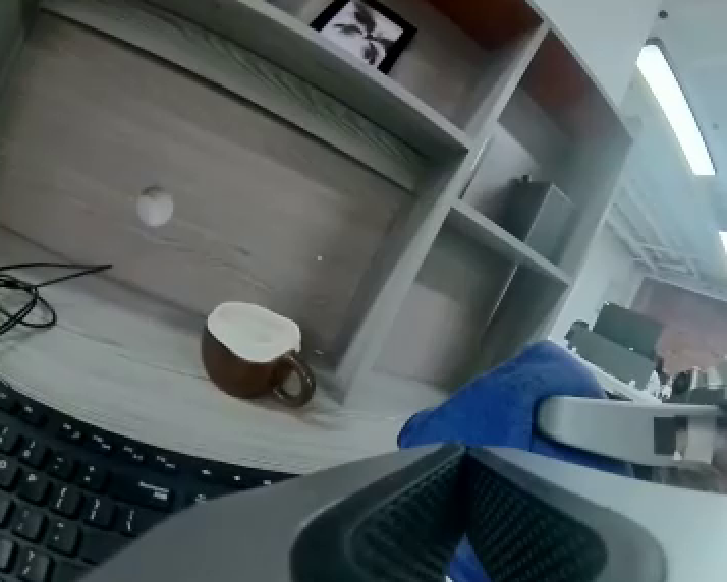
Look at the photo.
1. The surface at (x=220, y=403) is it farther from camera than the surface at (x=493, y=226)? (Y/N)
N
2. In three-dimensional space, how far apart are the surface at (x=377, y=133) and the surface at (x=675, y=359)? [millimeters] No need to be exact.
roughly 5428 millimeters
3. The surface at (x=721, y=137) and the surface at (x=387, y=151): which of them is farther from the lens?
the surface at (x=721, y=137)
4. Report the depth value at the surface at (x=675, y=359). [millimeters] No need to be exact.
roughly 2992 millimeters
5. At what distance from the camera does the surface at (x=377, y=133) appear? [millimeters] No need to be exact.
roughly 391 millimeters
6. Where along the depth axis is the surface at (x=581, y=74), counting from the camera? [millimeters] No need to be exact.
roughly 306 millimeters
